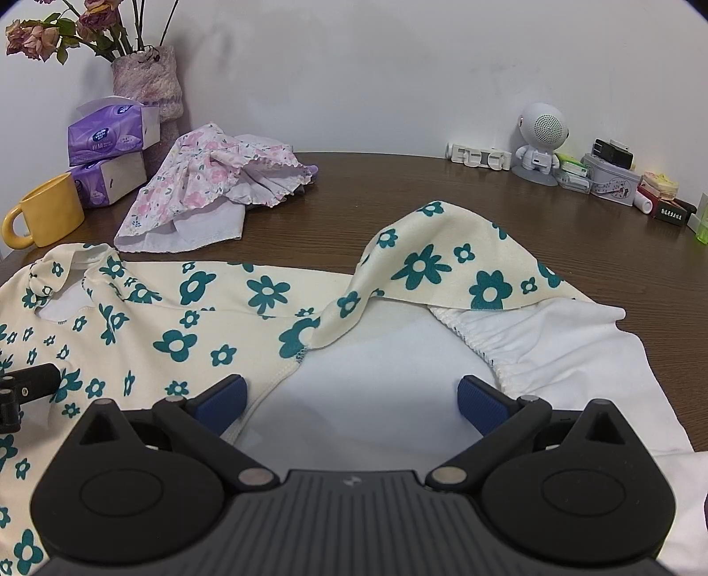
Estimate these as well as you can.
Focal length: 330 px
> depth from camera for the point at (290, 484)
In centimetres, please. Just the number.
5.3
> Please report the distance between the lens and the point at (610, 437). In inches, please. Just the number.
2.5
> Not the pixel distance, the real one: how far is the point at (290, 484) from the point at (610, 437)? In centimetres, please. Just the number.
8.0
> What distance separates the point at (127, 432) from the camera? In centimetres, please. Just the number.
6.1
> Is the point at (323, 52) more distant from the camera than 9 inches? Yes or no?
Yes
